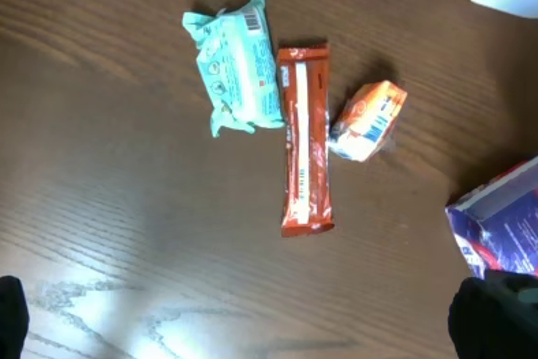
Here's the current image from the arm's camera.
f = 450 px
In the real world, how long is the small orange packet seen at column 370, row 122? around 7.8 centimeters
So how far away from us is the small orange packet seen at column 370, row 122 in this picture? around 39.0 centimeters
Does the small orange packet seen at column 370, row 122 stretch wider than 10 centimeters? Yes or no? no
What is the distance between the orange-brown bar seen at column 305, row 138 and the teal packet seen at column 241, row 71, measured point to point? around 8.8 centimeters
